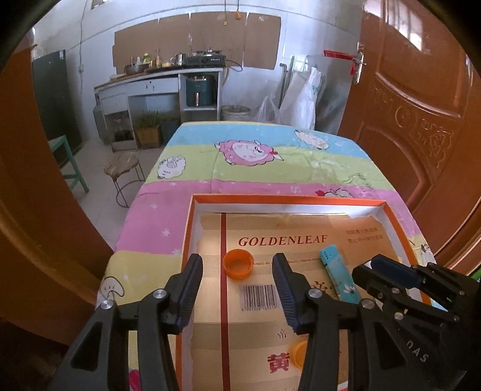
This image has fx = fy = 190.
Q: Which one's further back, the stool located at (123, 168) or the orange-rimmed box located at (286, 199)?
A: the stool
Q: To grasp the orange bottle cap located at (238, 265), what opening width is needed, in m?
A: around 0.031 m
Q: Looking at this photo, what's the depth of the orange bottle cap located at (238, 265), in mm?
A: around 183 mm
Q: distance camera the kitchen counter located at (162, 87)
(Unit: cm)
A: around 116.6 cm
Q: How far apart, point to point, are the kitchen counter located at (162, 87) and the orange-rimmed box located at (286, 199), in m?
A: around 1.523 m
